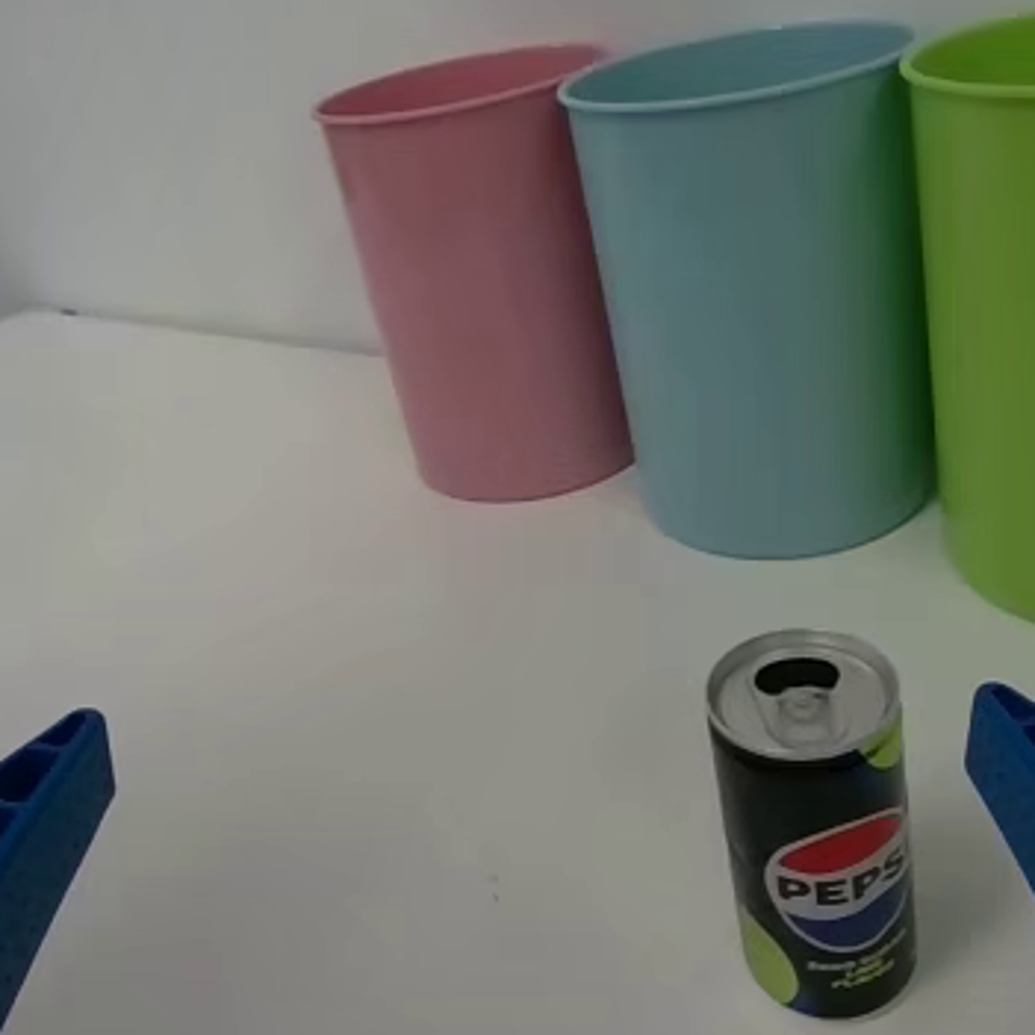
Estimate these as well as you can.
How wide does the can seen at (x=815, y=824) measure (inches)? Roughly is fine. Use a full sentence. Width-wise, the can seen at (x=815, y=824) comes in at 2 in.
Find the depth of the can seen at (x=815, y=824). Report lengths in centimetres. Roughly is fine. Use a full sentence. The estimated depth of the can seen at (x=815, y=824) from the camera is 30 cm.
